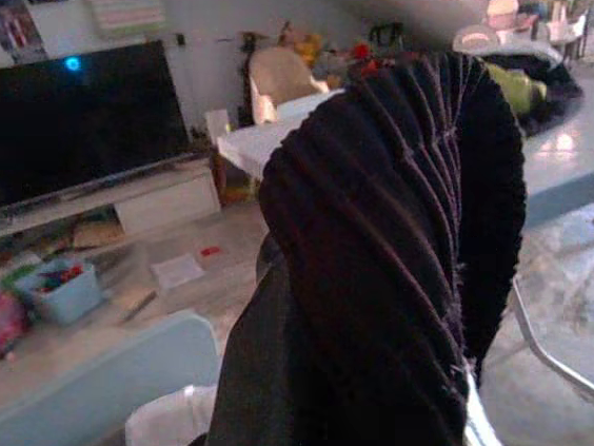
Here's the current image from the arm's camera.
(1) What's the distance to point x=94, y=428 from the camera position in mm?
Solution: 439 mm.
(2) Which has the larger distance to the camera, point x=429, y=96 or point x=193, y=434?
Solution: Point x=193, y=434.
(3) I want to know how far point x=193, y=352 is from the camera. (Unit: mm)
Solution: 513 mm.
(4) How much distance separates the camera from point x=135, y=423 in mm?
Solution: 425 mm.
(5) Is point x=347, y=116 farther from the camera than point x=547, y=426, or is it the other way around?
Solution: Point x=547, y=426.
